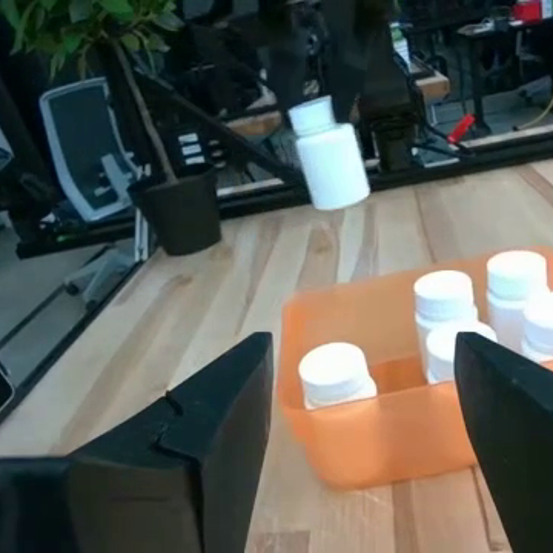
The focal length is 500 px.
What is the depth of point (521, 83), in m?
3.568
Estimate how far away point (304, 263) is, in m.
0.566
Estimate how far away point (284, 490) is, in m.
0.288
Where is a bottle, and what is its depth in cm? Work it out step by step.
Location: (327, 151)
Edge pixels: (314, 101), (344, 206)
Apparent span = √((344 − 314)² + (206 − 101)²) = 109 px
True span ≈ 7.1 cm
Distance from the camera = focal length × true span ÷ apparent span = 500 × 7.1 ÷ 109 = 32.6 cm
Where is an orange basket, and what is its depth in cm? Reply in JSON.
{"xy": [386, 438], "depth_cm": 25.4}
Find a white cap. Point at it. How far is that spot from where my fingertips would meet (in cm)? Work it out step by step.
Where the fingertips would meet: at (377, 360), depth ≈ 10.9 cm
White cap: at (516, 268), depth ≈ 27.8 cm
Forward = object depth − fingertip depth = 27.8 − 10.9 = 16.9 cm
Right of the fingertips ≈ 9.4 cm
Down from the fingertips ≈ -2.2 cm
Total distance = √(forward² + right² + down²) = √(16.9² + 9.4² + (-2.2)²) = 19.5 cm
